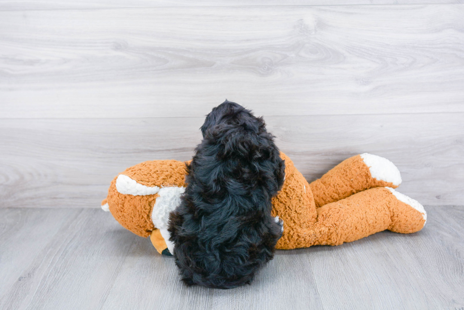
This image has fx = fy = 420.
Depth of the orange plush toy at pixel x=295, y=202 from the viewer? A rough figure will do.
0.70 metres

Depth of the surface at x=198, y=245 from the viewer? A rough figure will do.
0.61 metres

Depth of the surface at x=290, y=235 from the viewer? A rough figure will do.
0.71 metres

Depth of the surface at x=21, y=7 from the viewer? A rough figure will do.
0.78 metres

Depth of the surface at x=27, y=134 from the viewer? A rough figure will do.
0.84 metres

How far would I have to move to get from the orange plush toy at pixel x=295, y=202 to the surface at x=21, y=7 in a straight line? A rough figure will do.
0.61 metres

